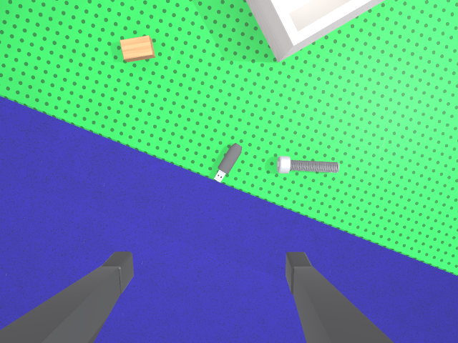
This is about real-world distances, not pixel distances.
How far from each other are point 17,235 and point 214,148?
1.19 meters

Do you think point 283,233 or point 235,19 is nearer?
point 235,19

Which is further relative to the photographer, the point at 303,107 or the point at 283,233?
the point at 283,233

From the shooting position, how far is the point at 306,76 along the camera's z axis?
11.86 inches

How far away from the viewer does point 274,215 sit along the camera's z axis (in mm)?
1143

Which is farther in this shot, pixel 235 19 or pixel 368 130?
pixel 368 130

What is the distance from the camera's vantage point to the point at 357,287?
1202 millimetres

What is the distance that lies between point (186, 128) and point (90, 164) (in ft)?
3.02

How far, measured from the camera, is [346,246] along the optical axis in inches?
46.14

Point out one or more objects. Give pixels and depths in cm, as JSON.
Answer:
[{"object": "bolt", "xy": [305, 166], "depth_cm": 30.2}, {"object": "block", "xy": [137, 48], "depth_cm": 27.9}, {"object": "plug", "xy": [229, 161], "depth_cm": 30.1}]

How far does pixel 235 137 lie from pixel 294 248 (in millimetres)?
964

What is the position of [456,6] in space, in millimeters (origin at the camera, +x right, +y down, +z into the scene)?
(235, -170, 295)

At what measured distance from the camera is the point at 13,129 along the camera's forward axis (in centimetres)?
106.1

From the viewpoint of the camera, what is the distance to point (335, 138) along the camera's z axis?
312 millimetres

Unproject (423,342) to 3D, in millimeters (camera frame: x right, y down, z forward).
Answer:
(854, 751, 1253)

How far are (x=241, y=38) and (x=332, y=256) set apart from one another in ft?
3.58

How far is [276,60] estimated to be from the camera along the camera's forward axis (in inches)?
11.72

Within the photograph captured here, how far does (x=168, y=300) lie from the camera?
118.6cm
